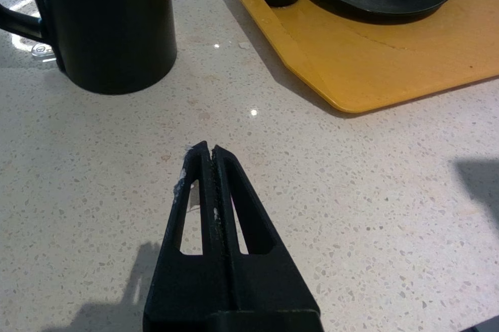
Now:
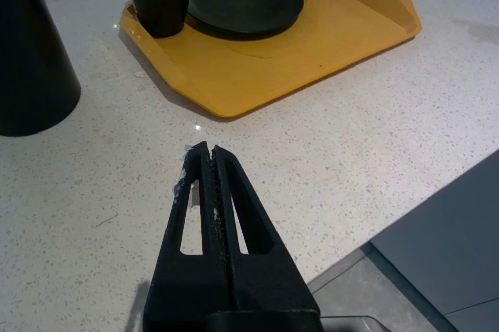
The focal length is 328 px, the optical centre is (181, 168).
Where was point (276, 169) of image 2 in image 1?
[404, 185]
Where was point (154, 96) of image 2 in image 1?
[259, 73]
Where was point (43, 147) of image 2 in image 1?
[130, 111]
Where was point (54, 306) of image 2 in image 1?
[127, 296]
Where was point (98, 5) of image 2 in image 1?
out of view
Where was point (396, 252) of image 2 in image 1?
hidden
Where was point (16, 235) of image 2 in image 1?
[93, 205]
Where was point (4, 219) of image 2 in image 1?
[82, 185]
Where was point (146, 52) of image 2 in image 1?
[258, 20]
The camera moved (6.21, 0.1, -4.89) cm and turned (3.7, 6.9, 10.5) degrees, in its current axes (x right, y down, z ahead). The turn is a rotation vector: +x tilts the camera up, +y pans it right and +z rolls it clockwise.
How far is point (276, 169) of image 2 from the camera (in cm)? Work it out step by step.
Match in image 1: (404, 185)
Lens distortion: small
Corrected for the turn = (404, 185) rotated by (-3.7, -6.9, -10.5) degrees = (352, 170)
Parallax in x = 352 - 276 = 76 px
Pixels from centre = 352 - 181 = 171 px
Depth = (focal length × move right - pixels from centre × move ahead) / parallax = (328 × 6.21 - 171 × (-4.89)) / 76 = (2036.88 - (-836.19)) / 76 = 2873.07 / 76 = 37.8 cm
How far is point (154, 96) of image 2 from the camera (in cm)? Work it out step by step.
Match in image 1: (259, 73)
Lens distortion: small
Corrected for the turn = (259, 73) rotated by (-3.7, -6.9, -10.5) degrees = (202, 88)
Parallax in x = 202 - 154 = 48 px
Pixels from centre = 202 - 181 = 21 px
Depth = (focal length × move right - pixels from centre × move ahead) / parallax = (328 × 6.21 - 21 × (-4.89)) / 48 = (2036.88 - (-102.69)) / 48 = 2139.57 / 48 = 44.6 cm
